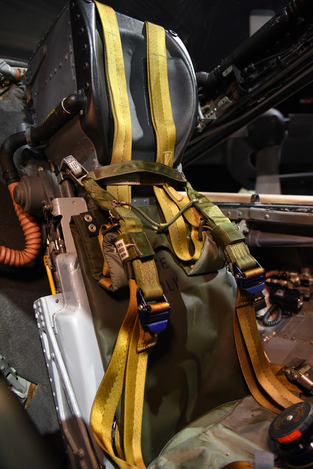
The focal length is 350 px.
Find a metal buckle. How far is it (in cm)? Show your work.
Position in the image: (150, 318)
Opposite edges: (137, 292), (163, 329)
Size in the image = √((163 - 137)² + (329 - 292)²) = 45 px
Real size ≈ 8.6 cm
Distance = focal length × real size / size in the image = 350 × 8.6 / 45 = 66.9 cm
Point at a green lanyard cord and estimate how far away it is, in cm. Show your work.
Position in the image: (154, 224)
Opposite edges: (113, 201), (199, 200)
Size in the image = √((199 - 113)² + (201 - 200)²) = 86 px
Real size ≈ 19.8 cm
Distance = focal length × real size / size in the image = 350 × 19.8 / 86 = 80.6 cm
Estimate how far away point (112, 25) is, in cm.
79.2
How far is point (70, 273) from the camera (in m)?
0.73
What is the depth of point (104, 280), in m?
0.70
